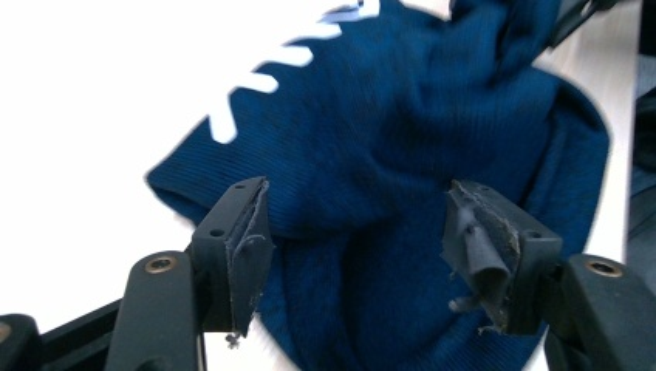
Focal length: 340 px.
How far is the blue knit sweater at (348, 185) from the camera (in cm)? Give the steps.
True size ≈ 23.8 cm
Edge pixels: (150, 185), (599, 185)
Apparent size = 599 − 150 = 449 px
Depth = focal length × true size / apparent size = 340 × 23.8 / 449 = 18.0 cm
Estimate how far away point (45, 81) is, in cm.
21.6
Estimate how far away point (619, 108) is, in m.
0.228
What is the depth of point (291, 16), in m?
0.260
